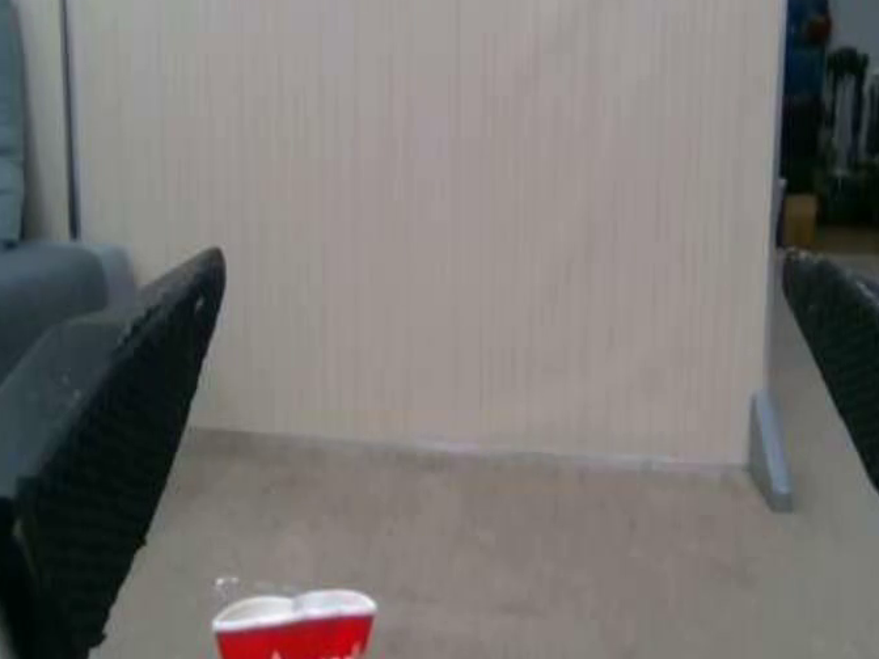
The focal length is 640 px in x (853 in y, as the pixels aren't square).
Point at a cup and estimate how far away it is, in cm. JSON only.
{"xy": [294, 634], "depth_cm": 57.5}
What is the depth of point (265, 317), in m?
1.251
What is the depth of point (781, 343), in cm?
199.0
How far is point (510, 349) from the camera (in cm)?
121.2
